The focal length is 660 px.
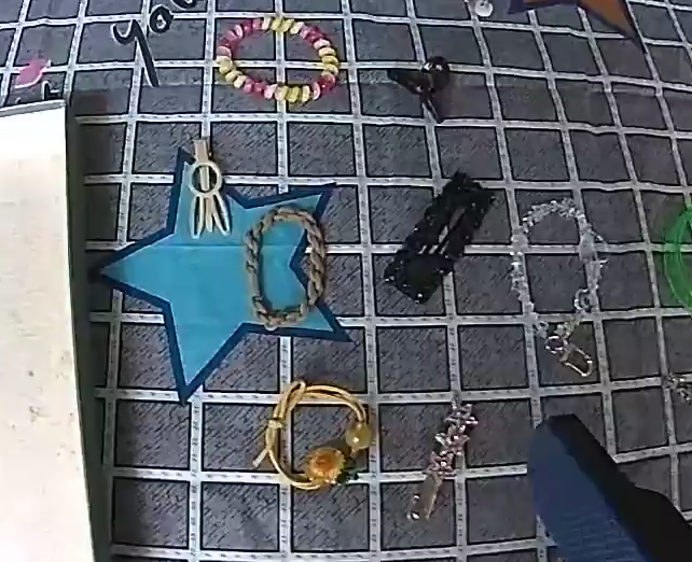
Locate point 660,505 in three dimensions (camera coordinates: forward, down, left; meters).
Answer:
(0.089, 0.034, -0.048)

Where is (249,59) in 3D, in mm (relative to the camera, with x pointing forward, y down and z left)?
(378, -132, 56)

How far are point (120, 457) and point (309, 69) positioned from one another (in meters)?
0.24

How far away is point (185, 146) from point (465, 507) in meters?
0.24

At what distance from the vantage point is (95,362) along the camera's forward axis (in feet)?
1.03

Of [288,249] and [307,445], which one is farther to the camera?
[288,249]

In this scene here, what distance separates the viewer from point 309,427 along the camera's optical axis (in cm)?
31.8

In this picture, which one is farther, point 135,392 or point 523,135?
point 523,135

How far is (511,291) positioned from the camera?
0.35 meters

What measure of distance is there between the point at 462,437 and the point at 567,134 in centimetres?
19.3

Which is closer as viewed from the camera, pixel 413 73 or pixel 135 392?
pixel 135 392

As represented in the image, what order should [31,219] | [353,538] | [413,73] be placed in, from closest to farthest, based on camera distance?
1. [353,538]
2. [31,219]
3. [413,73]

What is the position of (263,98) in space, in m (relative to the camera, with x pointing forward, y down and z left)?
(0.369, -0.105, 0.046)

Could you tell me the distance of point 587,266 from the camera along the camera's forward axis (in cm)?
36.0

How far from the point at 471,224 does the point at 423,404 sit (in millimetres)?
99

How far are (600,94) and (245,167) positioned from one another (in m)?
0.23

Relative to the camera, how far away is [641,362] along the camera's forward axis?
0.35 metres

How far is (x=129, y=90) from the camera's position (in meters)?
0.36

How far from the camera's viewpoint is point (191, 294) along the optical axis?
0.33 m

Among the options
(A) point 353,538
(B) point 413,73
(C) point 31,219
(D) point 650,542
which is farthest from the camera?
(B) point 413,73

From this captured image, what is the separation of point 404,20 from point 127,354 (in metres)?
0.26

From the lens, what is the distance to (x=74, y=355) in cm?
27.8

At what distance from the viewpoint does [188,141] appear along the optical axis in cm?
35.7
